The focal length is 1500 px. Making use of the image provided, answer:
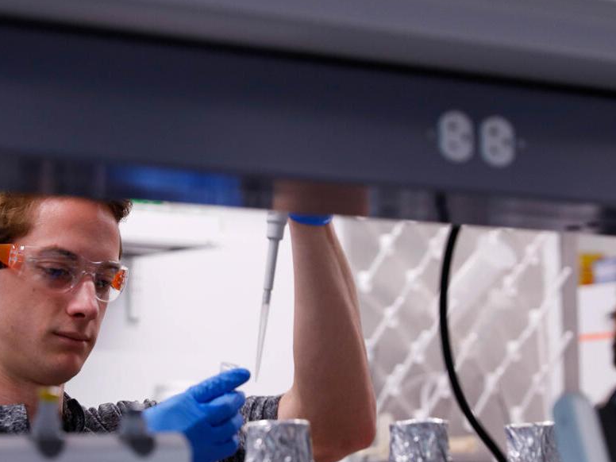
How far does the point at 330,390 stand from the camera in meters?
2.32

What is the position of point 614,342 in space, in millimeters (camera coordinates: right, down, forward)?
(982, 360, 4866)

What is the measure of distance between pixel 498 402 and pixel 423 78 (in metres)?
3.73

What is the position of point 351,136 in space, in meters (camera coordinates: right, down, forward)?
(0.03, -0.07, 1.07)

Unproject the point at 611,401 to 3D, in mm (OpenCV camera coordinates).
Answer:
(225, 127, 1121)

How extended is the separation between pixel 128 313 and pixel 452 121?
3211 millimetres

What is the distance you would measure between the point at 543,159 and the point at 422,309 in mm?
3465

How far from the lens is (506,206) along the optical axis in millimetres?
1202

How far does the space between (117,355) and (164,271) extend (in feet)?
1.01

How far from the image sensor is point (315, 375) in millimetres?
2322

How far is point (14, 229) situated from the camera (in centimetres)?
229

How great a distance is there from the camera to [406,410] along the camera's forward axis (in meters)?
4.49

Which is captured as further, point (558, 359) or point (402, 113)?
point (558, 359)

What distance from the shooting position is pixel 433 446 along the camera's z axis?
55.8 inches

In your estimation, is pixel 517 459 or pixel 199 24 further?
pixel 517 459

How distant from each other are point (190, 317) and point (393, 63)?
131 inches

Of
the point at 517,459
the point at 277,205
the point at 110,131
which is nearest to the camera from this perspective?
the point at 110,131

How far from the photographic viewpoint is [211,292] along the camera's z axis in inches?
175

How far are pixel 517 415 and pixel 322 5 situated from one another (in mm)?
3826

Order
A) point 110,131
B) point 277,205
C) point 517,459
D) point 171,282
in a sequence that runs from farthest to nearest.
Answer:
1. point 171,282
2. point 517,459
3. point 277,205
4. point 110,131

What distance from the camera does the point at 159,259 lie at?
444 cm

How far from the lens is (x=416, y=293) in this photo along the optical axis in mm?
4551
